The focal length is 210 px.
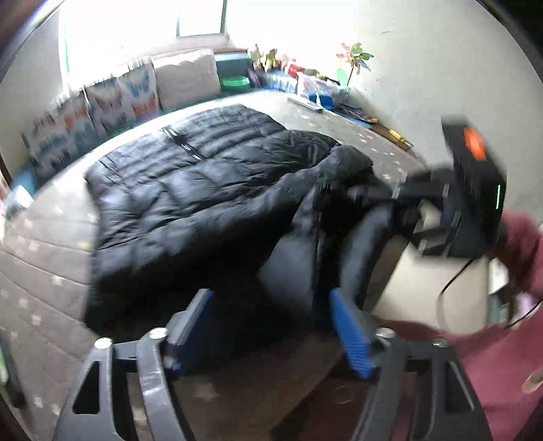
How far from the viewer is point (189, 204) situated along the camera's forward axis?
0.298 meters

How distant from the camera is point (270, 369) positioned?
0.205 meters

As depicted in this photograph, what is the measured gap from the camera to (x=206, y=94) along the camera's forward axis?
1705 mm

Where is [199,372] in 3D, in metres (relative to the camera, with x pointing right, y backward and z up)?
(-0.085, -0.193, -0.162)

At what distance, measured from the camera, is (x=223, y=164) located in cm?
37.4

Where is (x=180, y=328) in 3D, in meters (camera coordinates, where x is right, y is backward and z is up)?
(-0.040, -0.078, -0.041)

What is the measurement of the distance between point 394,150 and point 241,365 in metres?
0.742

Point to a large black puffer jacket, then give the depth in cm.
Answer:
[190, 190], 31.8 cm

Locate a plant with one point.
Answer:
(356,57)

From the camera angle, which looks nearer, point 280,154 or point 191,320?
point 191,320

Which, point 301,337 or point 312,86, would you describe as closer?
point 301,337

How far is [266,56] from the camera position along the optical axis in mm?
1850

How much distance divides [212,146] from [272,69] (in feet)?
7.722

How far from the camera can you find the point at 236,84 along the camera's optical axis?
1820mm

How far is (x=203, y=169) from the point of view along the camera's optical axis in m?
0.359

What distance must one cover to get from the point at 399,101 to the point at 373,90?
268 mm

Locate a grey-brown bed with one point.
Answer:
[44, 271]

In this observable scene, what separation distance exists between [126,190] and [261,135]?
0.322m

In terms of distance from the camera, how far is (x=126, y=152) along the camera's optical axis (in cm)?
38.6

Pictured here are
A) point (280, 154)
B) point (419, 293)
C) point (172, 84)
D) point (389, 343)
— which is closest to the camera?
point (389, 343)
